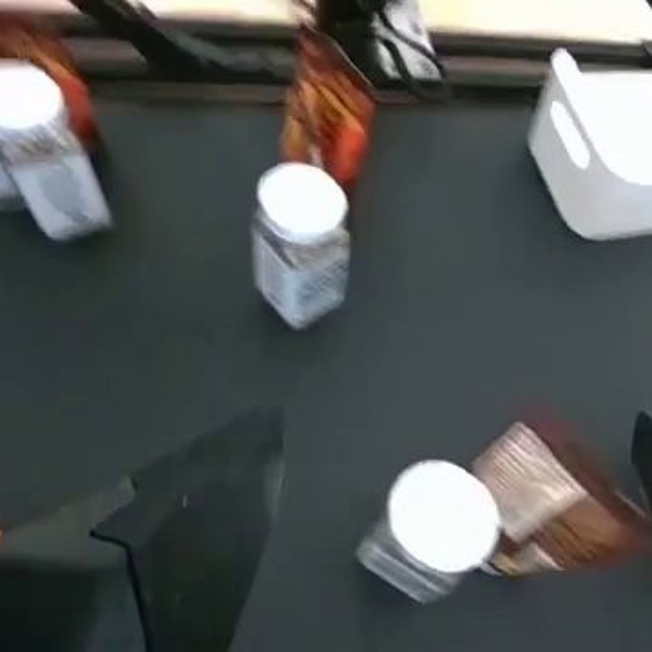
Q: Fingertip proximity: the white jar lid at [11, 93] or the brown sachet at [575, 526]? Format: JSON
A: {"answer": "brown sachet"}
